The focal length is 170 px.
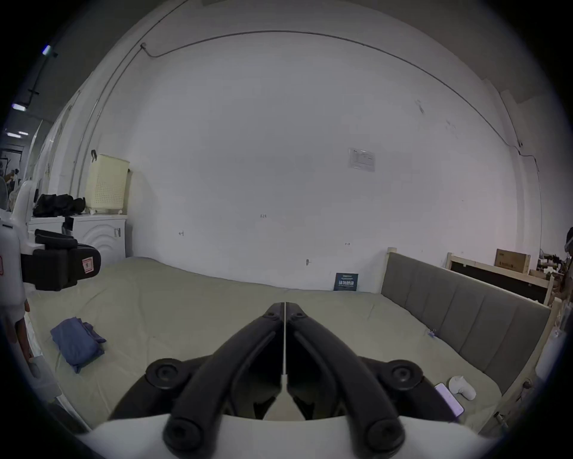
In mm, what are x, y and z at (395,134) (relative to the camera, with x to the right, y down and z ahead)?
(931, -810, 1108)

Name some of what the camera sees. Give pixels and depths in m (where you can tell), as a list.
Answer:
- blue shirt (77, 342)
- green bedsheet (185, 310): 0.614 m

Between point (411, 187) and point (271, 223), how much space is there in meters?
1.182

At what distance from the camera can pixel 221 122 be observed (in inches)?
43.16

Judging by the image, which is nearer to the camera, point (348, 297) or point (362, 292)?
point (348, 297)

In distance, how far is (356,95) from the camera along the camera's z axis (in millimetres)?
1085

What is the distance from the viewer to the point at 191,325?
530mm

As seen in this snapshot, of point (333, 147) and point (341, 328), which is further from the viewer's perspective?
point (333, 147)

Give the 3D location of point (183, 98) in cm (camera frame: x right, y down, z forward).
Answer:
(-97.1, -123.3, 107.3)

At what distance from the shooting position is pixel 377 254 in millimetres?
1160

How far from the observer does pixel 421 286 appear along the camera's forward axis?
2.175 ft

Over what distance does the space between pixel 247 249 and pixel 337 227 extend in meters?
0.646

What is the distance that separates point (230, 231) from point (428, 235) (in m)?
1.642

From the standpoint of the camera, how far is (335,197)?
1.140m

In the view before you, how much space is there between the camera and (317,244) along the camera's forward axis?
115.6cm

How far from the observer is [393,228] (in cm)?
115.1

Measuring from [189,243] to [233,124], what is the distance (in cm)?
96.7

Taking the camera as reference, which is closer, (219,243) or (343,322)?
(343,322)
